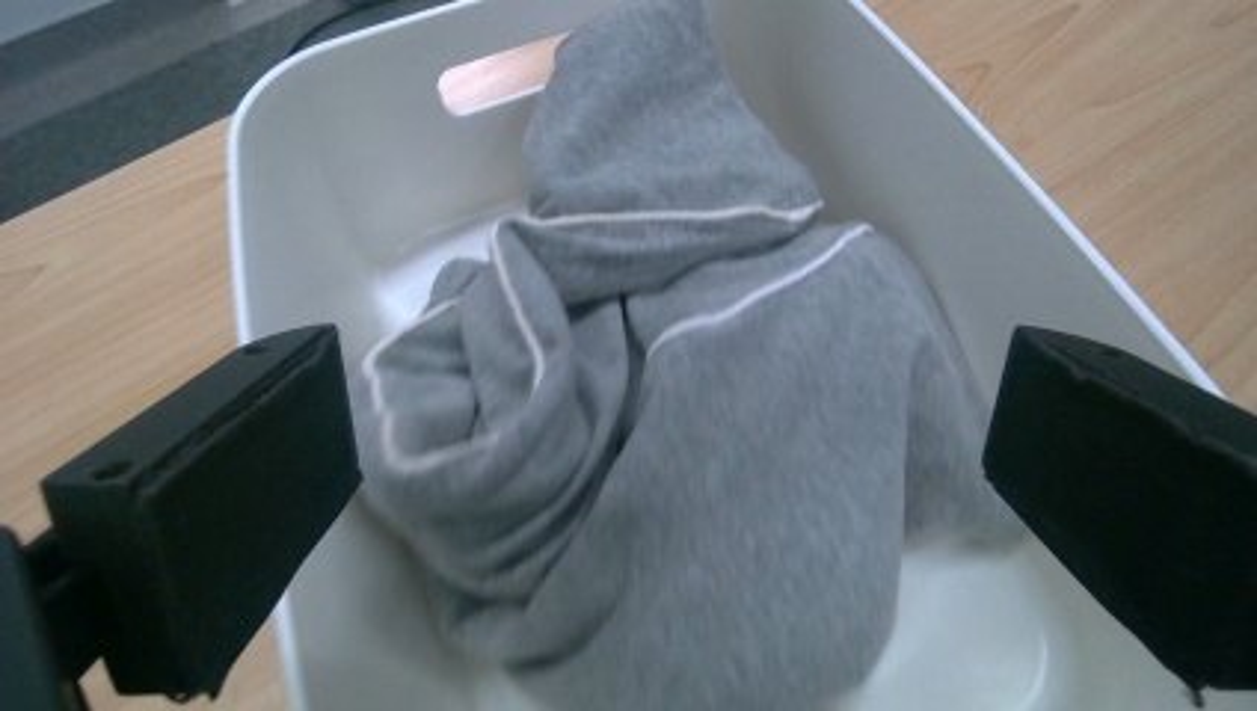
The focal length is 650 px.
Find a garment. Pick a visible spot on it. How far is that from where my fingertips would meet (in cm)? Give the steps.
Where the fingertips would meet: pixel (656, 327), depth: about 10.8 cm
Garment: pixel (683, 431), depth: about 16.4 cm
Forward = object depth - fingertip depth = 16.4 - 10.8 = 5.6 cm
Right of the fingertips: about 0.9 cm
Down from the fingertips: about 2.4 cm
Total distance = sqrt(forward^2 + right^2 + down^2) = sqrt(5.6^2 + 0.9^2 + 2.4^2) = 6.2 cm
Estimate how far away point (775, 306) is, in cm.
18.3
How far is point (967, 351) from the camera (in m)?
0.21
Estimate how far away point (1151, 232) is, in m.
0.27
